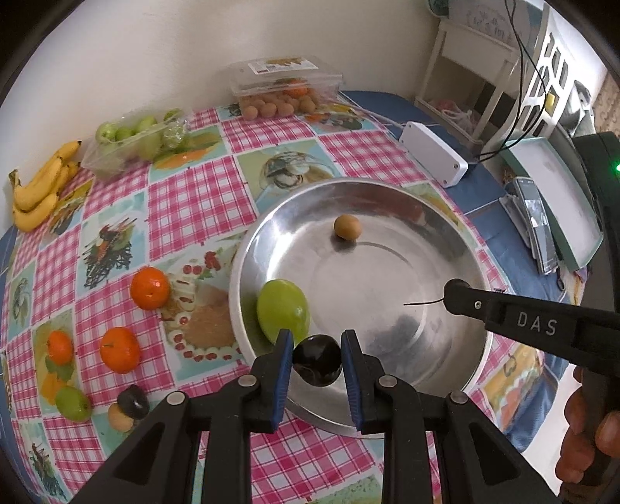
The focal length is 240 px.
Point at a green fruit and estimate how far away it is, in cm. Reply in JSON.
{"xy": [283, 303], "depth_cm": 16.1}
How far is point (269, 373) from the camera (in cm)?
7.9
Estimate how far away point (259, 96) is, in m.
0.279
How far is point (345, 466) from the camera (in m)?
0.137
